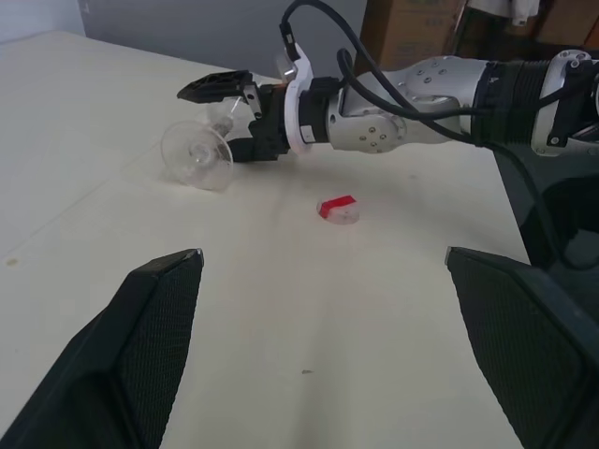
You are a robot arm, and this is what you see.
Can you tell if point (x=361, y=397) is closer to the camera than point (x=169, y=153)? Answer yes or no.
Yes
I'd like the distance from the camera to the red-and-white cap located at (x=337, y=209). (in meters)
0.325 m
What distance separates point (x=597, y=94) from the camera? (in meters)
0.236 m
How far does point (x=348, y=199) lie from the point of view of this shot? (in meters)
0.340 m
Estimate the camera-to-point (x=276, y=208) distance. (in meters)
0.333 m
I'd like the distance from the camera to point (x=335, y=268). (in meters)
0.285 m
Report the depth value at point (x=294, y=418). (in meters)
0.194 m
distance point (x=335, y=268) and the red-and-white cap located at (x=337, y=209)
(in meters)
0.063 m
